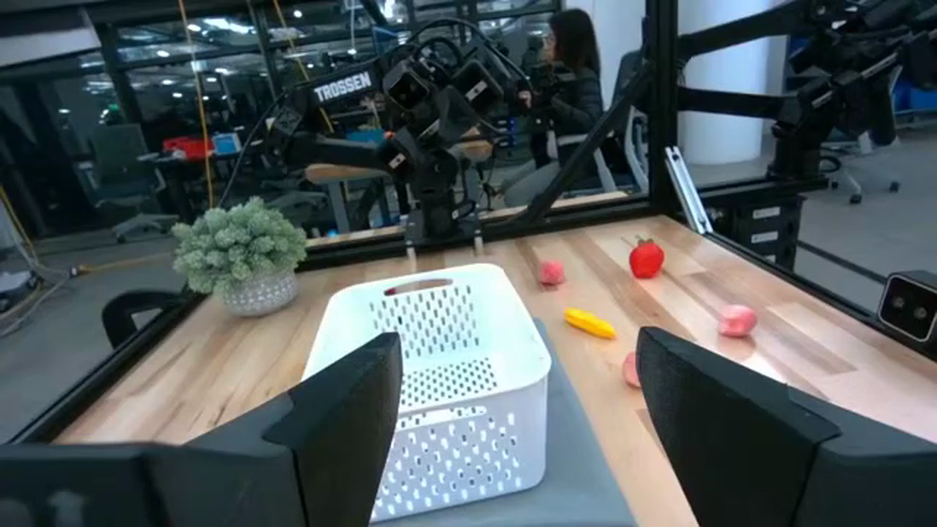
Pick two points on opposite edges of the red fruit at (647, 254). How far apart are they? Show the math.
Real size ~ 4.3 cm
Endpoints: (647, 240), (647, 277)
Size in the image = 277 - 240 = 37 px
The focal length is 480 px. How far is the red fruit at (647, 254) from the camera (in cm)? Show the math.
Distance from the camera = focal length * real size / size in the image = 480 * 4.3 / 37 = 55.8 cm
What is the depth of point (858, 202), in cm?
320.4
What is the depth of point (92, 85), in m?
4.314
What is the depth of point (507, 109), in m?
0.626
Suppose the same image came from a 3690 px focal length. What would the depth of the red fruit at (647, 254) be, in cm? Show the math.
Distance from the camera = focal length * real size / size in the image = 3690 * 4.3 / 37 = 428.8 cm
